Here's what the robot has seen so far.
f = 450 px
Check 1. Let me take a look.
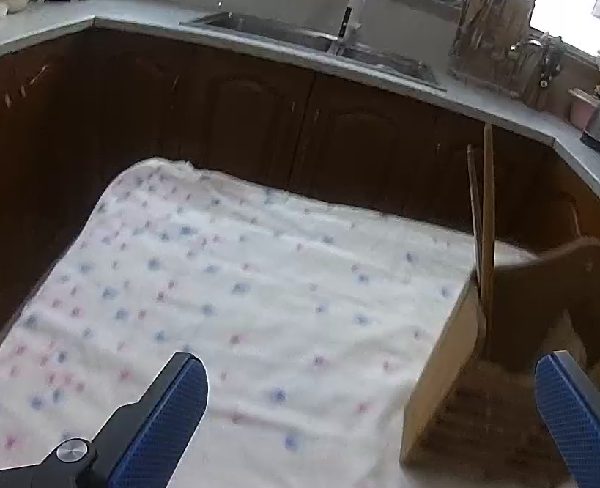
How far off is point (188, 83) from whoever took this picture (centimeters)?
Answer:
118.4
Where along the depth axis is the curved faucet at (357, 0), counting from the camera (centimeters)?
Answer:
136.3
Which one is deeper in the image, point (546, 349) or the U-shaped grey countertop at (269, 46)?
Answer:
U-shaped grey countertop at (269, 46)
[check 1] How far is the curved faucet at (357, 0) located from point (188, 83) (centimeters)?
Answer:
65.0
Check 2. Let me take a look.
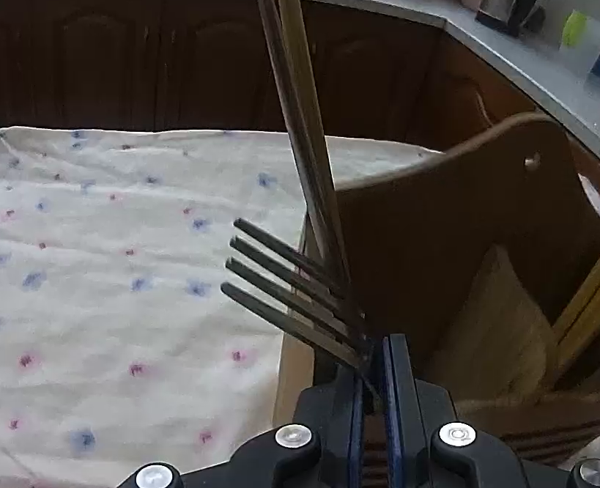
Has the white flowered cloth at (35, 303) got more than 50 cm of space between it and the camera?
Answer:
No.
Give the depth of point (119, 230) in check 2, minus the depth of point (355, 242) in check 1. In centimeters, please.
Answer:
-19.7
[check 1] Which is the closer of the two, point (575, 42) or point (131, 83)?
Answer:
point (131, 83)
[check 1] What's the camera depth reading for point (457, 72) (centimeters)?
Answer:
143.1
